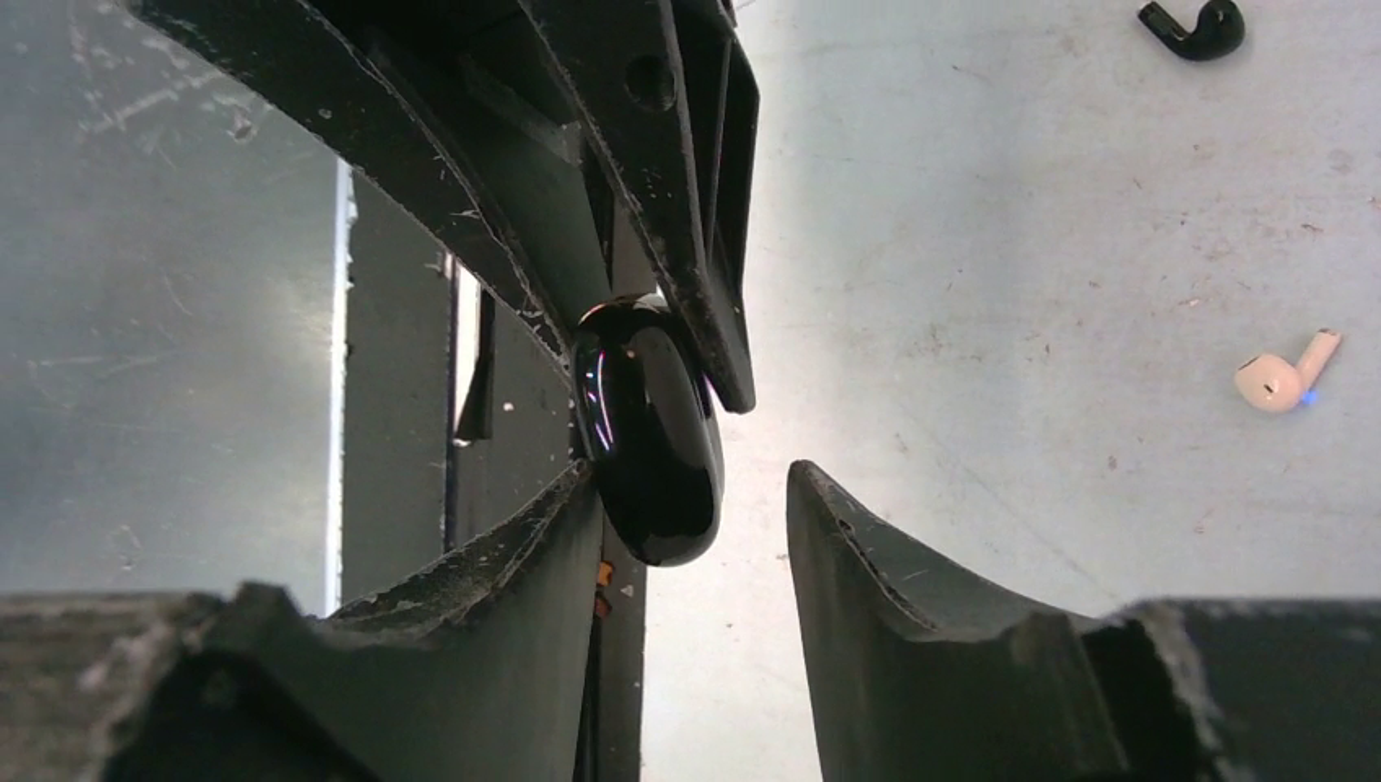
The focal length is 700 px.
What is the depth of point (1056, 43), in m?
0.239
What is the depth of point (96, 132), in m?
0.380
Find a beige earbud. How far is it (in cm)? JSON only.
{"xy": [1272, 383], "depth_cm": 21.1}
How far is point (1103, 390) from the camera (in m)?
0.235
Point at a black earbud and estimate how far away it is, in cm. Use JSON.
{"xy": [645, 408], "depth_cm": 12.7}
